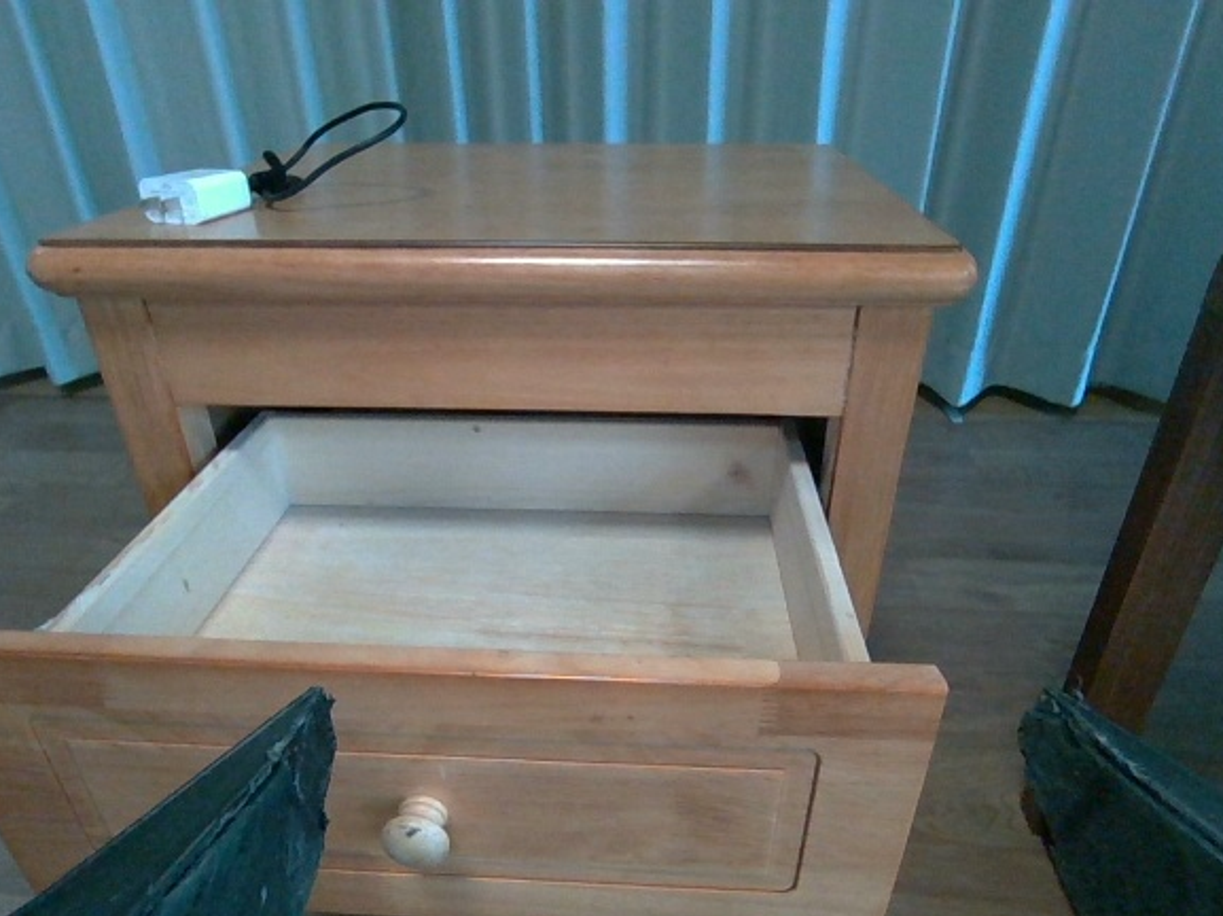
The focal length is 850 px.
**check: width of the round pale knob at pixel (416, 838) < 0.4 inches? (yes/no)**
No.

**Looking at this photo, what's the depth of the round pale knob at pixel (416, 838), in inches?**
Approximately 12.0 inches.

